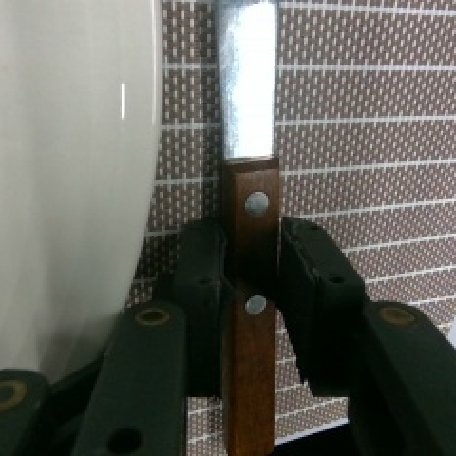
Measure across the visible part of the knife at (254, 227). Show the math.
Physical span ≈ 1.1 cm
Opposite edges: (227, 228), (278, 227)
Span in pixels = √((278 - 227)² + (228 - 227)²) = 51 px
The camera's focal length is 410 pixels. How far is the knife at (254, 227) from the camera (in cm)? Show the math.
Depth = focal length · physical span / span in pixels = 410 · 1.1 / 51 = 8.8 cm
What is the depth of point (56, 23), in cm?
5.2
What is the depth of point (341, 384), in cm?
7.8
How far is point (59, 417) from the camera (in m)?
0.061
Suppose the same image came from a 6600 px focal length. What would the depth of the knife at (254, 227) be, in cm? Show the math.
Depth = focal length · physical span / span in pixels = 6600 · 1.1 / 51 = 142.4 cm
